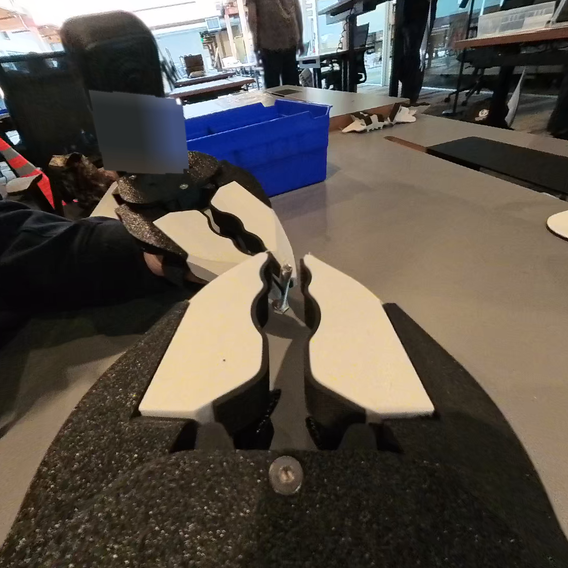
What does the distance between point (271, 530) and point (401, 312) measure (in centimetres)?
6.8

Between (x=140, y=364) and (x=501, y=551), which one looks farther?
(x=140, y=364)

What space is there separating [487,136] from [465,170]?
0.182 metres

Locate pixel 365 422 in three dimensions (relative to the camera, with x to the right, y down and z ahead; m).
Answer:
(0.018, 0.030, 0.063)

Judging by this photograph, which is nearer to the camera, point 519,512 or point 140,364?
point 519,512

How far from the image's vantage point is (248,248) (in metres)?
0.177

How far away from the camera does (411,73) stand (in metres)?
2.878

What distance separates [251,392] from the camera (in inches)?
2.70

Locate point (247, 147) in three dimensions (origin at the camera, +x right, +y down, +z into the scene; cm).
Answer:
(-4.9, -18.0, 37.2)

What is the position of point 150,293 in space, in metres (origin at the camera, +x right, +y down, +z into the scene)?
(-0.133, 0.009, 0.282)

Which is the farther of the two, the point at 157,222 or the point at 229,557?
the point at 157,222

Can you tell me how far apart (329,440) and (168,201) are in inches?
6.93

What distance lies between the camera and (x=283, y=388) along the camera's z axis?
0.185 meters

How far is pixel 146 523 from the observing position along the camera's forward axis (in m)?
0.044

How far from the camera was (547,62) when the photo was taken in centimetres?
137.5

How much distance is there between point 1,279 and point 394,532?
1.116 ft

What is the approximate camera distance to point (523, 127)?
250.3 cm

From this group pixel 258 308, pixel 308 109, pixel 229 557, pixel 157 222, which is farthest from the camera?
pixel 308 109

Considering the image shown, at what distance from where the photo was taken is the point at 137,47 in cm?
15.0

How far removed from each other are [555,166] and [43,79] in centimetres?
172.0

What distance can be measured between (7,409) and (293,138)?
40.1 cm

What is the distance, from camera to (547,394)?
0.157 metres

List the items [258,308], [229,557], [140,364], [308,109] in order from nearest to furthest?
[229,557] < [140,364] < [258,308] < [308,109]
